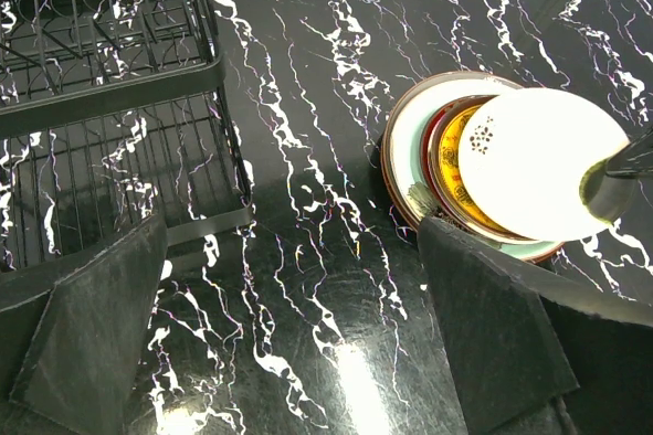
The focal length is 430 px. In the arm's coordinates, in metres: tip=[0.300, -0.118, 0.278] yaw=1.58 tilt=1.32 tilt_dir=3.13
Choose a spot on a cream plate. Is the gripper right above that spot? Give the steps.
Cream plate: at (528, 145)
Spot straight below the gripper: (274, 324)
Offset right in the picture ≈ 0.224 m
Offset up in the picture ≈ 0.151 m
Picture right, in the arm's axes = (cos(yaw), sin(yaw)) = (cos(1.58), sin(1.58)) = (-0.009, 1.000)
Picture up, in the arm's axes = (-sin(yaw), cos(yaw)) = (-1.000, -0.009)
Move = offset right * picture right + offset up * picture up = 0.224 * (-0.009, 1.000) + 0.151 * (-1.000, -0.009) = (-0.153, 0.223) m
Goal = tip + move = (0.300, -0.118) + (-0.153, 0.223) = (0.147, 0.105) m
Distance to move = sqrt((-0.153)^2 + 0.223^2) = 0.270 m
Lined up (within 0.02 m)? 0.270 >= 0.02, so no
